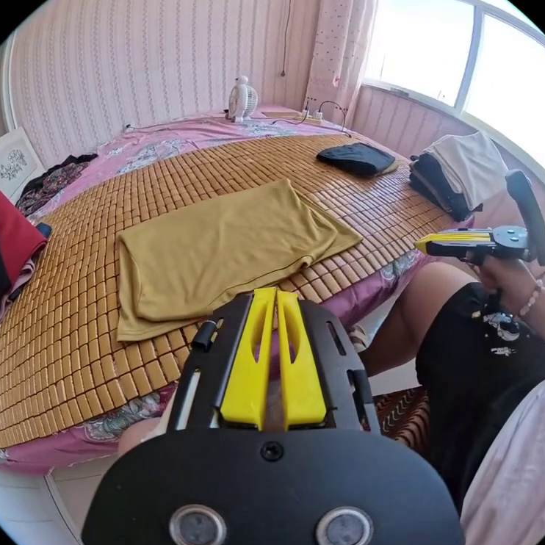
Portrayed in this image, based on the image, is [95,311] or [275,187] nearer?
[95,311]

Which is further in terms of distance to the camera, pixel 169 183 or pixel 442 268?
pixel 169 183

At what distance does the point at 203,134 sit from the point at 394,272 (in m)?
1.101

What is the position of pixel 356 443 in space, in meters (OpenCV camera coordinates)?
(0.023, 0.047, 0.042)

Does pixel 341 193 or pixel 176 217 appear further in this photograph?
pixel 341 193

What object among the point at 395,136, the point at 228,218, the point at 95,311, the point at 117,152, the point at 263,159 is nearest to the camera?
the point at 95,311

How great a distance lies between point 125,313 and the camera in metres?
0.286

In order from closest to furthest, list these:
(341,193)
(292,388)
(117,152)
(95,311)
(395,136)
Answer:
(292,388), (95,311), (341,193), (117,152), (395,136)

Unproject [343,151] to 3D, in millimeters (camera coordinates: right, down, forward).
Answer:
(275, -484, 718)

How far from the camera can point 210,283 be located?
335 millimetres

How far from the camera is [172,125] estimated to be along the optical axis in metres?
1.164

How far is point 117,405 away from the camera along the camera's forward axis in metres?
0.203

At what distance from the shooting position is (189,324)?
28.6 cm

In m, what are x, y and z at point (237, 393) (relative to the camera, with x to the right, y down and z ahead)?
(-0.012, 0.041, 0.063)

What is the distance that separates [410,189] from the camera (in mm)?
640

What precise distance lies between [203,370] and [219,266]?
30.0 cm

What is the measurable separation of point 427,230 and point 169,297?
0.650 meters

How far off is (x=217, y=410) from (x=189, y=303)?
0.899 ft

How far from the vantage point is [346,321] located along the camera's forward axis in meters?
0.377

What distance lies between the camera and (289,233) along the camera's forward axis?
420 mm

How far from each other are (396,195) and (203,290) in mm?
659

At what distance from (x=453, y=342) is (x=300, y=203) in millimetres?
424

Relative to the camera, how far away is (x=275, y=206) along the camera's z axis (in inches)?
18.85
